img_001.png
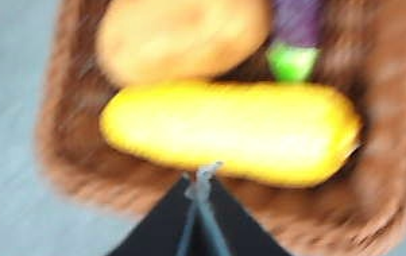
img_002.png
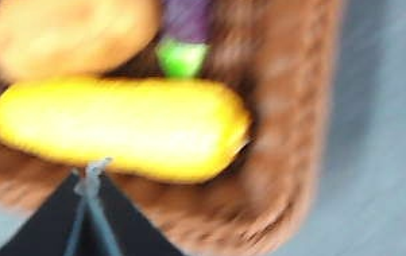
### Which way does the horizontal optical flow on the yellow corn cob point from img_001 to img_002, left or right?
left

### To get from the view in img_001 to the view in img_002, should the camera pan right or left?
right

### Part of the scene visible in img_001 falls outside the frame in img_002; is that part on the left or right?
left

